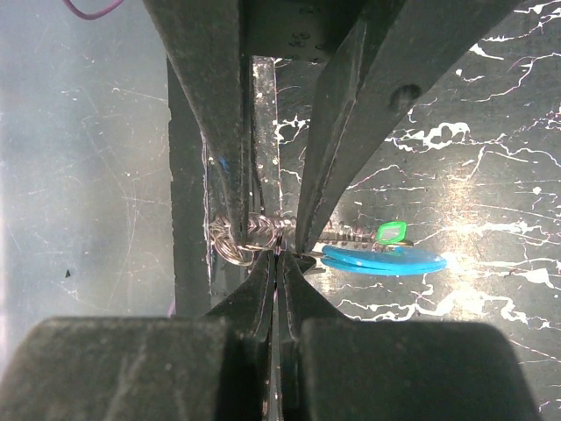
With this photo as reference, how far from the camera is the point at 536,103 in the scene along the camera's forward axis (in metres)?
0.32

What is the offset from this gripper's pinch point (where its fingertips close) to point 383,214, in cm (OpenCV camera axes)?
(11.1, -1.9, 21.8)

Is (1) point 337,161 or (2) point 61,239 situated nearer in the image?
(1) point 337,161

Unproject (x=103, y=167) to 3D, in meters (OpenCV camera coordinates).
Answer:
(-0.260, -0.068, 0.502)

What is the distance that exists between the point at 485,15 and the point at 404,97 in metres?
0.02

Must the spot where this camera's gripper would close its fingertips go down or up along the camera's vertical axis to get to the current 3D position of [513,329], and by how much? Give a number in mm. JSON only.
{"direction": "down", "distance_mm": 91}

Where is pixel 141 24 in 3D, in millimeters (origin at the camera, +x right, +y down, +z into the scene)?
(-195, -264, 475)

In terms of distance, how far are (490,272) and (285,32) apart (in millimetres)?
323

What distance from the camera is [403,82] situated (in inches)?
3.18

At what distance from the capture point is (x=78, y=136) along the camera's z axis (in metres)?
0.52

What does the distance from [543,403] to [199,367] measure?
1.373 feet

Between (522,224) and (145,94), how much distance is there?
477 mm

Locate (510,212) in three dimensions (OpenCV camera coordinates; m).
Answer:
(0.221, -0.001, 0.327)

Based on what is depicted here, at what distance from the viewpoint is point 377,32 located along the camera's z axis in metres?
0.07

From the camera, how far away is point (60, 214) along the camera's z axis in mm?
535

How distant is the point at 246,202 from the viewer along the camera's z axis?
122 mm

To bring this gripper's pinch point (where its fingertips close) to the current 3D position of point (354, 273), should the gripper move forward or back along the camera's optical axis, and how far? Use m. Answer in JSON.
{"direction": "forward", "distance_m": 0.229}

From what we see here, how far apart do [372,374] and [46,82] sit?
0.68 m

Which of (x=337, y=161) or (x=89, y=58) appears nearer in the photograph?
(x=337, y=161)

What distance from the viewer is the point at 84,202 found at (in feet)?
1.70

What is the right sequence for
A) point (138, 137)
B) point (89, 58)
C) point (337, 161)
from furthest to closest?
1. point (89, 58)
2. point (138, 137)
3. point (337, 161)

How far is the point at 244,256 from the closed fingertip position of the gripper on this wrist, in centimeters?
2.2

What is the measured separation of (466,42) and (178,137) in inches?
16.85

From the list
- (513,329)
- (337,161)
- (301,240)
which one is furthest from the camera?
(513,329)

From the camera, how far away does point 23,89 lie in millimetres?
563

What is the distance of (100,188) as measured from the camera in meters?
0.51

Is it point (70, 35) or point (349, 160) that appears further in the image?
point (70, 35)
